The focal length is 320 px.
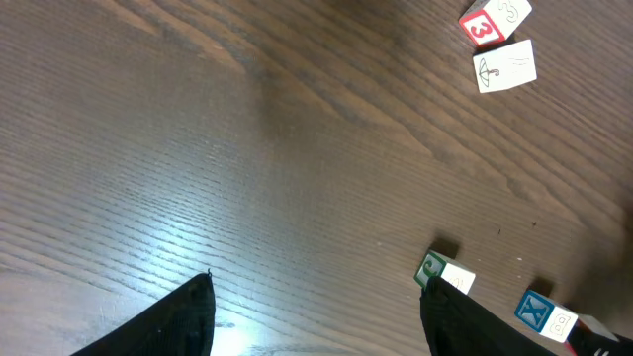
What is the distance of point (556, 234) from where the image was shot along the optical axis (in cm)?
30.7

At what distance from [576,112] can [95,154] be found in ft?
1.30

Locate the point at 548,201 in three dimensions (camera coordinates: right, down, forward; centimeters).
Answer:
(21.6, 2.1, 30.0)

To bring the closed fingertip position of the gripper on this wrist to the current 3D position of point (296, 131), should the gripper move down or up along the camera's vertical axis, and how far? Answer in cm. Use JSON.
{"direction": "up", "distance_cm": 6.9}

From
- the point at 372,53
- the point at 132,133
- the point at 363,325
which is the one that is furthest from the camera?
the point at 363,325

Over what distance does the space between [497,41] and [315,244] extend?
0.21m

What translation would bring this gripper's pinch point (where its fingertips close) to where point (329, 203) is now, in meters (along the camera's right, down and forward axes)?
(0.010, -0.014, 0.159)

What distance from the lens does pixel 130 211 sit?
22.5 cm

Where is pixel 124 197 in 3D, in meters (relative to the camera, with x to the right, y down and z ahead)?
(-0.136, 0.013, 0.223)

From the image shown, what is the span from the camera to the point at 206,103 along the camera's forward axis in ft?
0.74

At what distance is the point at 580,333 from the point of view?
28.6 cm

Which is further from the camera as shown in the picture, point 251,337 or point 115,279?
point 251,337

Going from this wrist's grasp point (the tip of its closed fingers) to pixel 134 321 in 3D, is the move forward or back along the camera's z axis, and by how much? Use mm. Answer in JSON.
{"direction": "back", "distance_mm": 31}

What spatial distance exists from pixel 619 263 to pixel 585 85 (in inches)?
7.48

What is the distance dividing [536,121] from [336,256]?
8.46 inches

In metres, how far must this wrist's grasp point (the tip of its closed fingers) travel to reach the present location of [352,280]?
0.18

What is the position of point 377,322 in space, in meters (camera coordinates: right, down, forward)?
(0.051, 0.126, 0.279)

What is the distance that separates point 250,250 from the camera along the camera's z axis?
24.6 cm

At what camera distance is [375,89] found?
0.25 meters

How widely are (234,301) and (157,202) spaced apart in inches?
3.75

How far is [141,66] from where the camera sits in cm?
21.4

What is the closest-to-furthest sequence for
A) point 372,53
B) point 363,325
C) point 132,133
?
point 132,133
point 372,53
point 363,325

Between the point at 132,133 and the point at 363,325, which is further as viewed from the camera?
the point at 363,325

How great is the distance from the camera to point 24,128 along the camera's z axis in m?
0.20

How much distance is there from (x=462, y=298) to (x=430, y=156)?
20.5 centimetres

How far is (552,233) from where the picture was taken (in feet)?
1.00

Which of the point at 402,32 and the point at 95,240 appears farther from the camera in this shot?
the point at 402,32
